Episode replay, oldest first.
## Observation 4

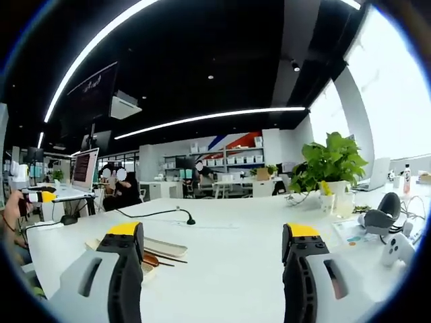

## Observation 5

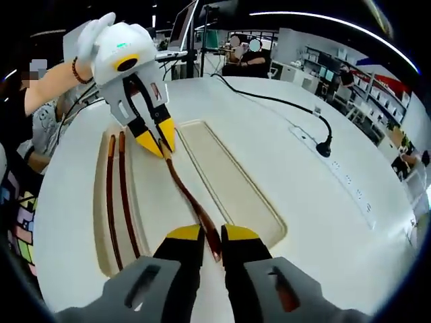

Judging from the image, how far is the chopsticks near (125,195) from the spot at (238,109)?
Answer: Straight line: 0.29 meters.
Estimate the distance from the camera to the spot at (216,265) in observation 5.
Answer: 0.11 meters, roughly.
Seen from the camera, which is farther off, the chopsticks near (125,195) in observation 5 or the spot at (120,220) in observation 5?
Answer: The chopsticks near (125,195) in observation 5, it's more distant.
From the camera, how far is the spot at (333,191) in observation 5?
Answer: About 0.17 meters.
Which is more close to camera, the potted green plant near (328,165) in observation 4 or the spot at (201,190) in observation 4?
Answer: The potted green plant near (328,165) in observation 4 is closest.
